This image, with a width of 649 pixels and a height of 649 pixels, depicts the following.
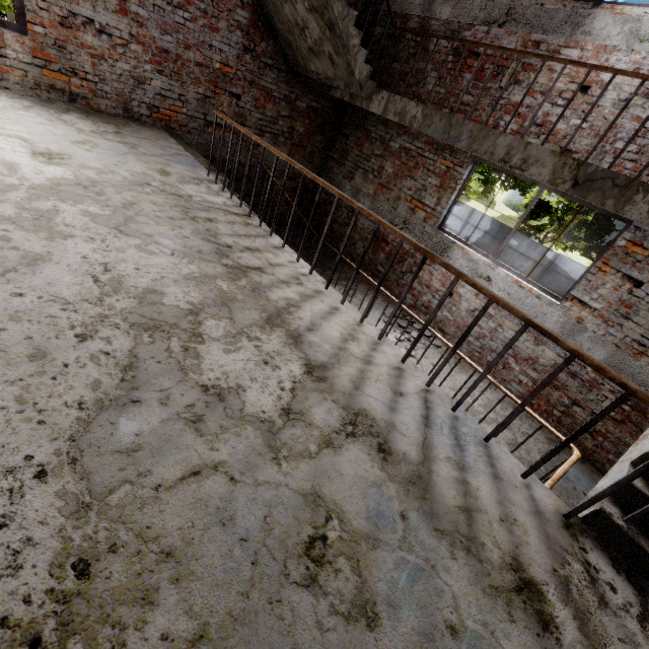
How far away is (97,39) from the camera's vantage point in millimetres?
4762

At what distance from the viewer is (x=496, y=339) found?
5.93 m

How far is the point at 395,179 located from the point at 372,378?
6.02 metres

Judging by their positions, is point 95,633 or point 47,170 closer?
point 95,633

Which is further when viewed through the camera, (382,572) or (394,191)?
(394,191)

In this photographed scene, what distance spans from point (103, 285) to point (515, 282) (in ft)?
19.2

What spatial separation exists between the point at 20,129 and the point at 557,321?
299 inches

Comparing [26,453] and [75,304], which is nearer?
[26,453]

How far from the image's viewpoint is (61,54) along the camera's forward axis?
464cm

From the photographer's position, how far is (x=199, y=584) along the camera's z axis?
1.08 m

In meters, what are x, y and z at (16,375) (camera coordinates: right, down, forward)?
(-1.36, 0.23, 1.43)

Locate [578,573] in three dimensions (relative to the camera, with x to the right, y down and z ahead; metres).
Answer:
(1.25, 1.23, 1.60)

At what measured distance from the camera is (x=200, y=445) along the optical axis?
146 cm

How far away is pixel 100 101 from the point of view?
520 centimetres

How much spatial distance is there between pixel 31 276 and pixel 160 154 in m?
3.48

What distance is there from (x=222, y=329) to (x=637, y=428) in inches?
234

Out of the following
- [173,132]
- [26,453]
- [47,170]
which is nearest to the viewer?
[26,453]

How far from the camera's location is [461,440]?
6.78 ft

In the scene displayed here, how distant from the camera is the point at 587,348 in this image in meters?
4.96

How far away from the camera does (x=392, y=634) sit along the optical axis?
1.16m

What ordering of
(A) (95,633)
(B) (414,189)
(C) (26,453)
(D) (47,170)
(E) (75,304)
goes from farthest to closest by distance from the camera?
(B) (414,189) → (D) (47,170) → (E) (75,304) → (C) (26,453) → (A) (95,633)

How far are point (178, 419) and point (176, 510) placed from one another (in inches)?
16.3

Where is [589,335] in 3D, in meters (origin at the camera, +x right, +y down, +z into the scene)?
(4.02, 0.16, 4.92)
